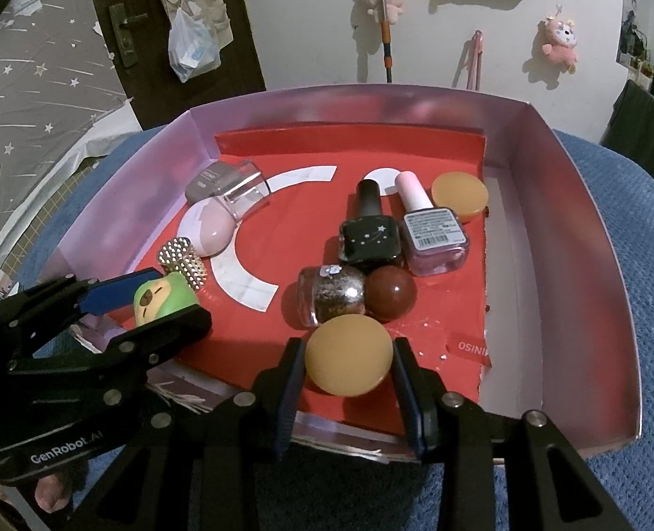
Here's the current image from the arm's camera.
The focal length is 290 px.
> Find a brown ball. Give the pixel, then the depth in cm. Not visible? Then just say N/A.
<390, 292>, 12.8cm
> distance camera the point at <150, 187>
22.2cm
> Estimate depth: the tan round ball at <349, 355>. Not visible? Then just say N/A.
11.3cm
> Locate the glitter jar with one point. Not visible? Then just say N/A.
<331, 294>
> Judge whether the point at <431, 390> lies more than 10cm away from the camera. Answer yes or no.
no
